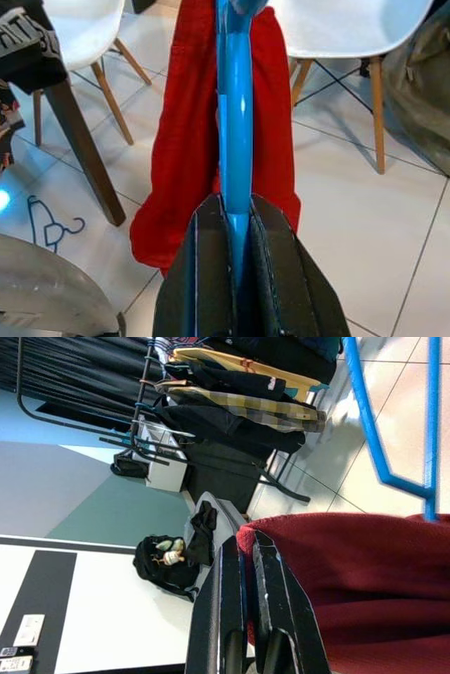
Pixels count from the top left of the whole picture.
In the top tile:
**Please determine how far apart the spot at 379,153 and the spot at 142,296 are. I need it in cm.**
Taking depth into account, the spot at 379,153 and the spot at 142,296 are 75.5 cm apart.

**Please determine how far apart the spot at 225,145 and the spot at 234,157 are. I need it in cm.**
Taking depth into account, the spot at 225,145 and the spot at 234,157 are 0.4 cm apart.

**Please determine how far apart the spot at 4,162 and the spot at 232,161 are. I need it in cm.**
Taking depth into account, the spot at 4,162 and the spot at 232,161 are 75.4 cm apart.

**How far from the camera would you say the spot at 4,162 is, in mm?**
The distance between the lens and the spot at 4,162 is 725 mm.

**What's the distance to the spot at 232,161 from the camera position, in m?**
Seen from the camera, the spot at 232,161 lies at a depth of 0.091 m.

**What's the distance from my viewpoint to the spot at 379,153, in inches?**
Measured from the camera, the spot at 379,153 is 46.2 in away.

